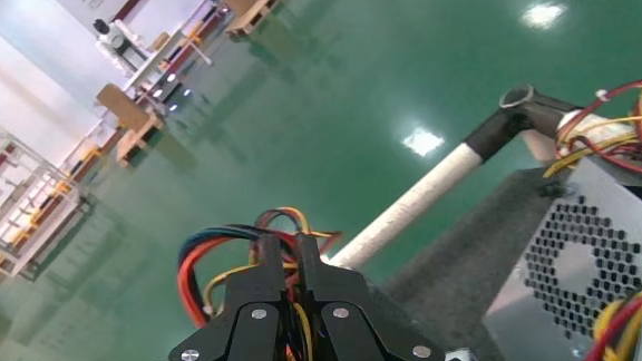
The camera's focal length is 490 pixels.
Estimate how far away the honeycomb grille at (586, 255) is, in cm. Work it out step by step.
True size ~ 7.2 cm
Endpoints: (541, 305), (614, 226)
Apparent size = sqrt((614 - 541)**2 + (305 - 226)**2) = 108 px
Distance from the camera = focal length * true size / apparent size = 490 * 7.2 / 108 = 32.7 cm
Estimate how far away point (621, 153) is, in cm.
31.4
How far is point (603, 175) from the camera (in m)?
0.294
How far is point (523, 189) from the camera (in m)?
0.499
